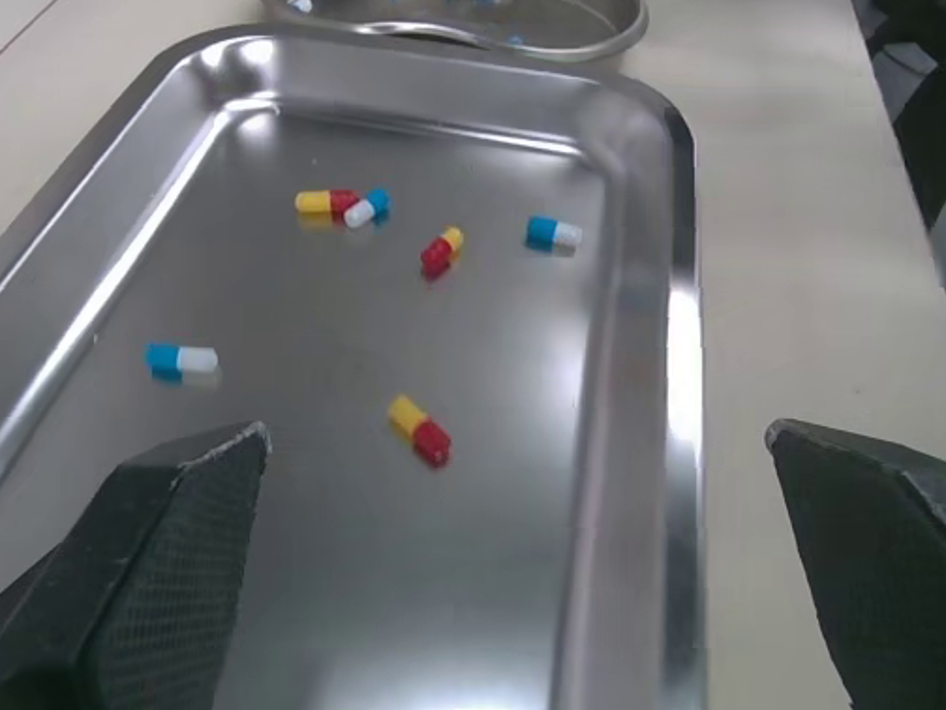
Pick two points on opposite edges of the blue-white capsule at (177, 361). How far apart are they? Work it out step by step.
True size ≈ 2.0 cm
Endpoints: (147, 361), (218, 361)
Size in the image = 218 − 147 = 71 px
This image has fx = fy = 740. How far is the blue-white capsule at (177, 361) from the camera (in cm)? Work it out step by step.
Depth = focal length × true size / size in the image = 740 × 2.0 / 71 = 20.8 cm
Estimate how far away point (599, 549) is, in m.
0.189
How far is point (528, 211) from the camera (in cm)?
27.4
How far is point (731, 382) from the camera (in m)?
0.224
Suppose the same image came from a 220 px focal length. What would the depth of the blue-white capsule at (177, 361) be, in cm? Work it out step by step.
Depth = focal length × true size / size in the image = 220 × 2.0 / 71 = 6.2 cm
